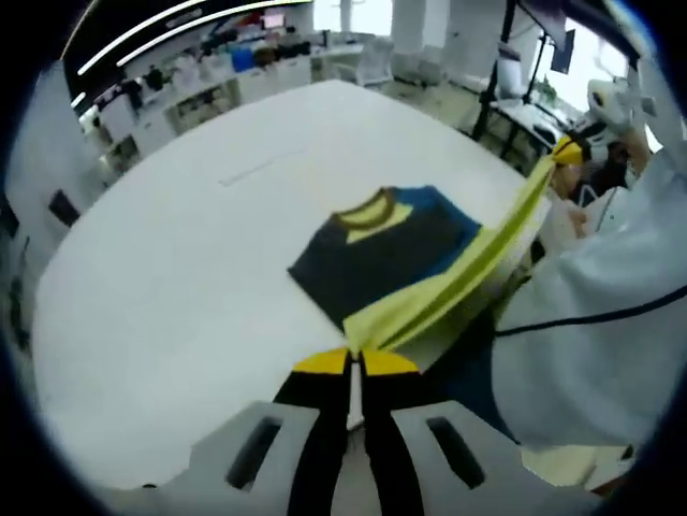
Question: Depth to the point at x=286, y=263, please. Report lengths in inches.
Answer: It's about 14.6 inches away.

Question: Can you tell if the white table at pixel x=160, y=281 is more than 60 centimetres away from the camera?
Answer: no

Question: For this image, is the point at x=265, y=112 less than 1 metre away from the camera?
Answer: yes

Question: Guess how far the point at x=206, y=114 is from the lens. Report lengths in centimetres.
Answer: Maybe 257.7 centimetres.

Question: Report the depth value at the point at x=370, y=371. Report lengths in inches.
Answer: I'd estimate 3.5 inches.

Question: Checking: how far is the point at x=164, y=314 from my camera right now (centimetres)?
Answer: 30.4 centimetres.

